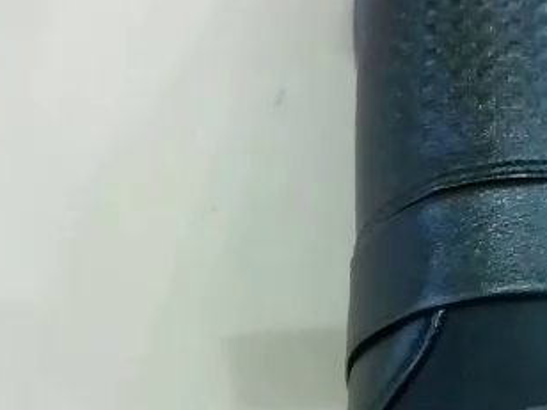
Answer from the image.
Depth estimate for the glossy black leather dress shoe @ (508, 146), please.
0.107 meters, roughly.
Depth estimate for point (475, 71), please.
0.115 meters, roughly.
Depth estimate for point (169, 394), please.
0.216 meters, roughly.
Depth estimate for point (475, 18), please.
0.118 meters, roughly.
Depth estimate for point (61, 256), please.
0.210 meters, roughly.
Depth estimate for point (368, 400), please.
0.106 meters, roughly.
